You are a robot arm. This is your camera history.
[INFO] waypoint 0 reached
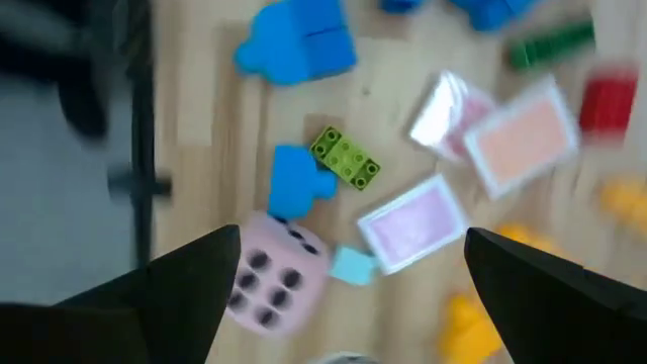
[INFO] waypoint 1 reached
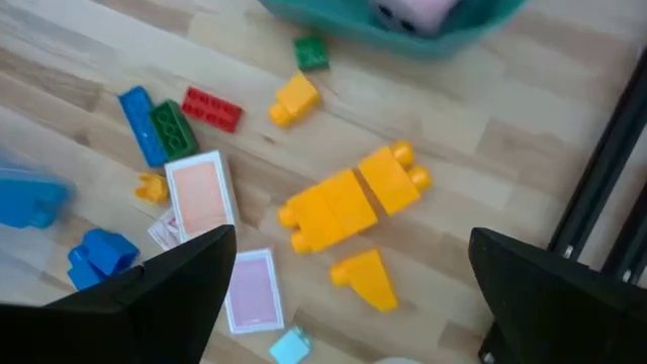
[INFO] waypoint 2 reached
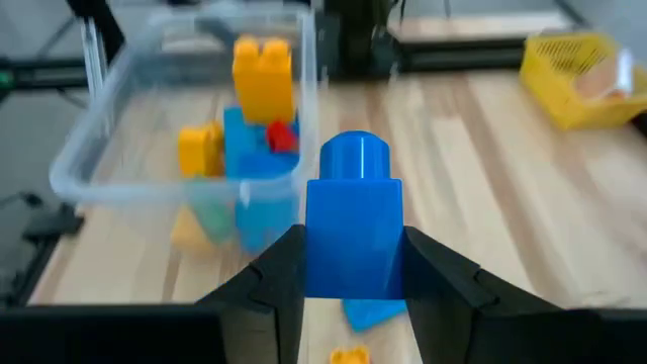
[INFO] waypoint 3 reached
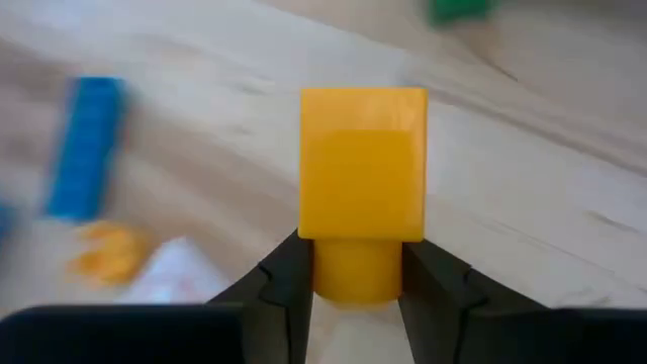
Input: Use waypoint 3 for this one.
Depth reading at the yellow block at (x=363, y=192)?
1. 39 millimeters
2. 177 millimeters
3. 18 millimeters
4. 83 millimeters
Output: 4
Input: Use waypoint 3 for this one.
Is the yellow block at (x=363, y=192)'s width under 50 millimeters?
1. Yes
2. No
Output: 1
